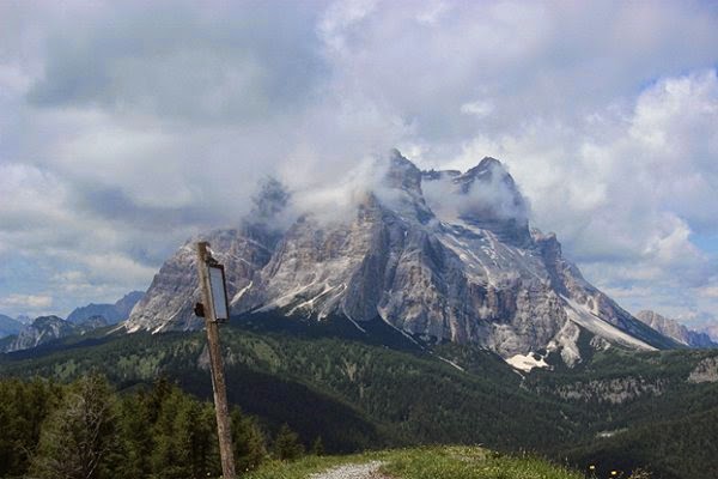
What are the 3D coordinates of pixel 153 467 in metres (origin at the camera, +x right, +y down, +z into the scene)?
(-23.19, 25.76, 68.69)

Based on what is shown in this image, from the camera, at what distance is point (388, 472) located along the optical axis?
2912 cm

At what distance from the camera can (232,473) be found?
45.8 ft

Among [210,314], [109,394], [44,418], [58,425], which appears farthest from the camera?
[44,418]

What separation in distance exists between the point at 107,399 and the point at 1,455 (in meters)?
22.3

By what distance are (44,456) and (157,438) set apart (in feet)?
62.0

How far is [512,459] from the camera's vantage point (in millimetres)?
29500

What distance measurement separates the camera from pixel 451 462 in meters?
27.6

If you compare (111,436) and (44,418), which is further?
(44,418)

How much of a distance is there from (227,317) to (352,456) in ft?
102

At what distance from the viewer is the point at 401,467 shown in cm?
2919

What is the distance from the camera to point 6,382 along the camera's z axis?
76125 millimetres

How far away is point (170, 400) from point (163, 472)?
1252cm

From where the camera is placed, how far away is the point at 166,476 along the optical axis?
218 feet

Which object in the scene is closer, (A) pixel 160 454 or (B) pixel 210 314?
(B) pixel 210 314

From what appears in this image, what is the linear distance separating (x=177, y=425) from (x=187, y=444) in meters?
2.50

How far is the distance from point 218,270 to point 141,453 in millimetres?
66436

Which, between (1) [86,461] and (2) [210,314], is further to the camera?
(1) [86,461]

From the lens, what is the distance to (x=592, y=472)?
22188 mm

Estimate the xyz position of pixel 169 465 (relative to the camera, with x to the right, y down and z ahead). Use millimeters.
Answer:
(-21589, 25676, 69188)

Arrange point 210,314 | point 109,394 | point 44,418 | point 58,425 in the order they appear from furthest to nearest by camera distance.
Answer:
point 44,418
point 109,394
point 58,425
point 210,314

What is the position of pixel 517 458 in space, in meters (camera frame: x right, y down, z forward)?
(7.61, 10.48, 29.17)

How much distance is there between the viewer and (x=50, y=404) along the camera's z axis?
234 ft
